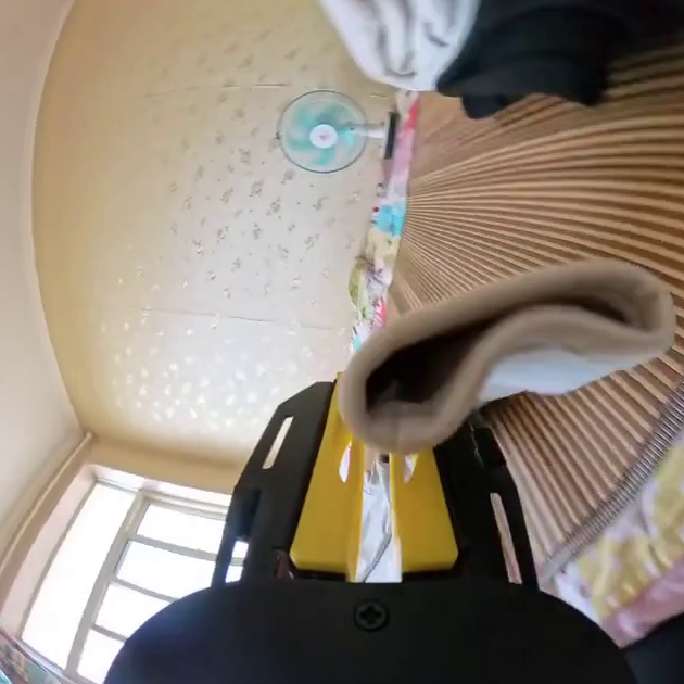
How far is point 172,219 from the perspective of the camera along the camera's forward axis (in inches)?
55.16

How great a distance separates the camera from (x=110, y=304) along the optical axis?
1.579 m

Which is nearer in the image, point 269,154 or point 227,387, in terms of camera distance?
point 269,154

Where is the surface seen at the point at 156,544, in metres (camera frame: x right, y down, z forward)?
(-1.349, 1.356, 1.607)

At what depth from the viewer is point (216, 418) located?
1897 mm

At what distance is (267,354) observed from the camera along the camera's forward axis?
171.1 centimetres

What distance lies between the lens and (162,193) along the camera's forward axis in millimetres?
1343

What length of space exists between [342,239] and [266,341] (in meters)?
0.687

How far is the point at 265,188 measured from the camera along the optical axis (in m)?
1.343

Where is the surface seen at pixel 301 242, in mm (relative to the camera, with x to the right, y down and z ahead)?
(-201, -487, 1454)

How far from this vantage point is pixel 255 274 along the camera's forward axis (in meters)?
1.523

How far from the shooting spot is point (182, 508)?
188.5 cm

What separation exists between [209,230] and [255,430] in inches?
49.42

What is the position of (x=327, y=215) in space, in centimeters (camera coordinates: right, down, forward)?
(-7.5, -60.3, 139.5)

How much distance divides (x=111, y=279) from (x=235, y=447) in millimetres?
1373

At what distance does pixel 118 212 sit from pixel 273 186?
904 millimetres

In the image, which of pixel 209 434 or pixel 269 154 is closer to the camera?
pixel 269 154

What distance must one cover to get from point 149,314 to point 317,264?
104.0 cm

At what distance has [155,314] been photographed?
161.0cm

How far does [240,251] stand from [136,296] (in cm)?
72.0

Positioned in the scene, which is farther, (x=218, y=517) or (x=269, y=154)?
(x=218, y=517)
